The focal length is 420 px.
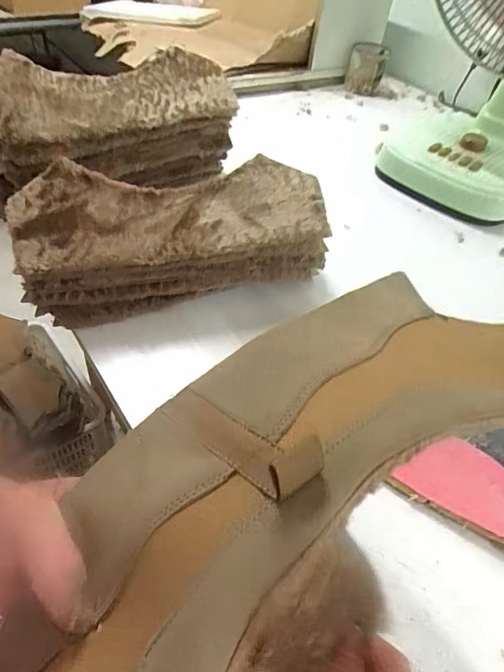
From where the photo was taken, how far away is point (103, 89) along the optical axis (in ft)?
1.931

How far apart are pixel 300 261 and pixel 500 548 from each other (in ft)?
1.157

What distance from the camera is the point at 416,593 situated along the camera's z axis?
323mm

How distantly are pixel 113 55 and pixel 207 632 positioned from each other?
1.378 m

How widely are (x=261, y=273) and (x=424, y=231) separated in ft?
1.125

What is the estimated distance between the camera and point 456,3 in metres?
0.775

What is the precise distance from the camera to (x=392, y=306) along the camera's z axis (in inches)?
10.57

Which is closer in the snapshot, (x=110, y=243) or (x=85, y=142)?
(x=110, y=243)

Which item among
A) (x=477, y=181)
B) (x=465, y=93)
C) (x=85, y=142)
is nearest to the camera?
(x=85, y=142)

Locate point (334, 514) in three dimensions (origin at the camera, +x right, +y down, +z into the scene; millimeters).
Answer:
(29, 65, 148)

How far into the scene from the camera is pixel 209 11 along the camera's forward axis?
1.378m

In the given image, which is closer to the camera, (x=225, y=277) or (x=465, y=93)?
(x=225, y=277)

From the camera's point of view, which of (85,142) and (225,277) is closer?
(225,277)

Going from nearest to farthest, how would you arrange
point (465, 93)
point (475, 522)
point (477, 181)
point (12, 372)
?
point (475, 522)
point (477, 181)
point (12, 372)
point (465, 93)

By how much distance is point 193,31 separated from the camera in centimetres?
119.7

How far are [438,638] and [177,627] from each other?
268 millimetres

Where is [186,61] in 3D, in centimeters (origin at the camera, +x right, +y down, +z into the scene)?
(-10.1, -38.0, 65.6)

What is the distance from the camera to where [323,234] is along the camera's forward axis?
51.6cm

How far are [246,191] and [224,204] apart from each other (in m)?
0.034

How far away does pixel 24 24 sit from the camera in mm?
1420

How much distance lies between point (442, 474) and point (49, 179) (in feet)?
1.549

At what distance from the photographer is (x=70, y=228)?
0.434m

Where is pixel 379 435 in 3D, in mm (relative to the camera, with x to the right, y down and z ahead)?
(49, 41, 171)
